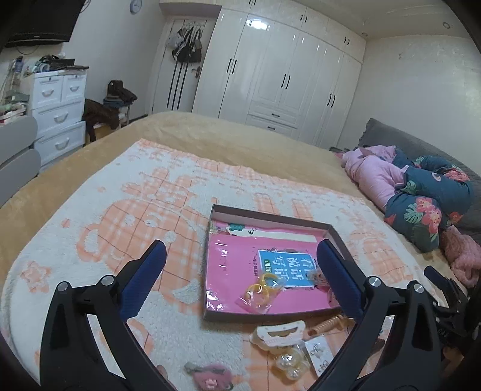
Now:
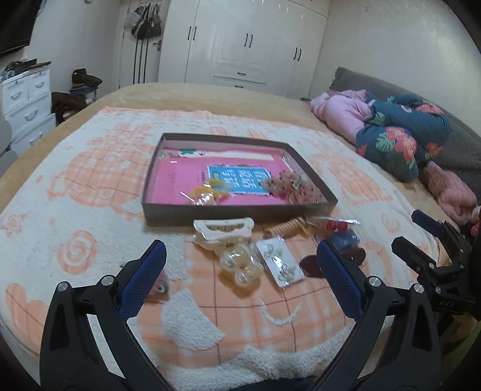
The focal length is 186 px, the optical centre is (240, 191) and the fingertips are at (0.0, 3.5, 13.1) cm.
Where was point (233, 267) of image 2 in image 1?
[288, 367]
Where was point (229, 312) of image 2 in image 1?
out of view
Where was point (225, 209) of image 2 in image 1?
[283, 315]
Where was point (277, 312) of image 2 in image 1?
out of view
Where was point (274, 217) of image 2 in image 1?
[319, 315]
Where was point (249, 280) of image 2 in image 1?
[298, 375]
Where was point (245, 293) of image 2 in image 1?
[291, 381]
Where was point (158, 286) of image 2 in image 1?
[226, 385]
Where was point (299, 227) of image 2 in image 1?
[337, 323]
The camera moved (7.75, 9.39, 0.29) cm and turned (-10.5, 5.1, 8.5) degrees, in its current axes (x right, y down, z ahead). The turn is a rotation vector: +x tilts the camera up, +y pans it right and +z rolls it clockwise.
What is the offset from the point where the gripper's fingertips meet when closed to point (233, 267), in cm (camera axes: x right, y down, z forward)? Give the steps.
In image 1: (288, 367)
Lens distortion: too large to triangulate
Depth by eye ≈ 17.3 cm
Right of the camera ≈ -0.6 cm
Down from the camera ≈ 7.5 cm
From the fingertips = (right, down, depth) − fingertips = (-0.6, 7.5, 17.3) − (0.0, 3.5, 13.1) = (-0.6, 4.0, 4.2) cm
Is that point where the fingertips would close? no
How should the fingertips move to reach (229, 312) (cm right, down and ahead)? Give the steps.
In image 1: out of view, so can't triangulate
Depth by eye ≈ 15.2 cm
Right of the camera ≈ -1.1 cm
Down from the camera ≈ 11.7 cm
From the fingertips = (right, down, depth) − fingertips = (-1.1, 11.7, 15.2) − (0.0, 3.5, 13.1) = (-1.1, 8.2, 2.1) cm
Is that point where the fingertips would close? no
